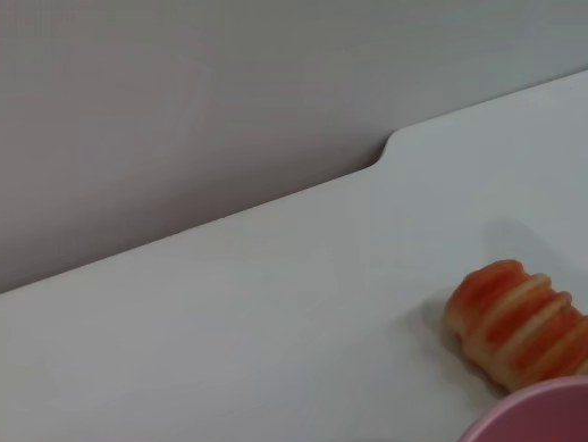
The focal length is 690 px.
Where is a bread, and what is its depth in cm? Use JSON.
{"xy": [519, 324], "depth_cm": 32.8}
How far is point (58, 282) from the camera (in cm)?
34.6
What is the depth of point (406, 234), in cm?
42.1
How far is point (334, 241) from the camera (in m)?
0.405
